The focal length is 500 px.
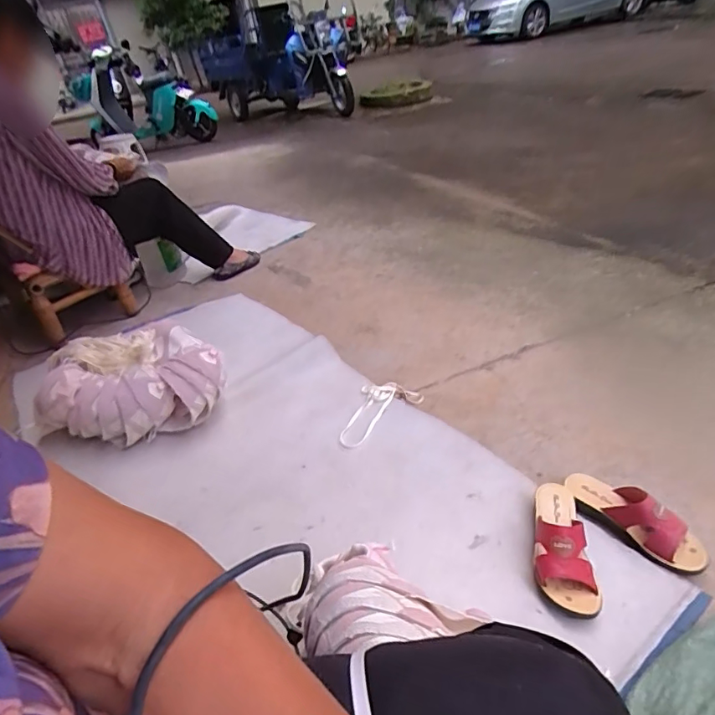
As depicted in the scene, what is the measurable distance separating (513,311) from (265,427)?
0.833 meters

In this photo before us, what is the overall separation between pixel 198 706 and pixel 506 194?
2.583 metres

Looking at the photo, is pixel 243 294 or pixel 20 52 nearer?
pixel 20 52

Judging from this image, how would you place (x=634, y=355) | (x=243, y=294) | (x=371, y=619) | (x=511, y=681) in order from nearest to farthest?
(x=511, y=681)
(x=371, y=619)
(x=634, y=355)
(x=243, y=294)

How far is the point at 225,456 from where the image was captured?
1.084 metres

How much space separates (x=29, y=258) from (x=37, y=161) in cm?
28.7

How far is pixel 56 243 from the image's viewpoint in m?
1.434

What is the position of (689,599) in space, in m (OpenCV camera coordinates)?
(0.493, 0.359, 0.736)

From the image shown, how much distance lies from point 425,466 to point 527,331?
1.952 ft

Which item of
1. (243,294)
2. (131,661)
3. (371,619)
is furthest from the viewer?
(243,294)

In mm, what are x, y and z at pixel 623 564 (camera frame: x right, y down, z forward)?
(425, 331, 793)

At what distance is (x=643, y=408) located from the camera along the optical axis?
1.063 m

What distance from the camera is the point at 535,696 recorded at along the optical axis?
0.264m

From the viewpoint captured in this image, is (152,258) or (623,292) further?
(152,258)

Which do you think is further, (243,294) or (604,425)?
(243,294)

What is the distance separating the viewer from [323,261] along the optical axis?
1.959 m

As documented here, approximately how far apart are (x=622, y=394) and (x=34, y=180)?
1.597 m

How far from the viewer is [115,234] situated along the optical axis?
1552mm

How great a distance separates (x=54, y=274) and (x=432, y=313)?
3.725ft

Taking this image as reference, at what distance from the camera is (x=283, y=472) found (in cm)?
103.3

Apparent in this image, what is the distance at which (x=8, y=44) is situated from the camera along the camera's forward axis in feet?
4.086

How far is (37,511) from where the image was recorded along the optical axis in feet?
0.642

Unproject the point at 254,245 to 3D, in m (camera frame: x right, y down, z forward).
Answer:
(-0.479, -0.522, 2.315)
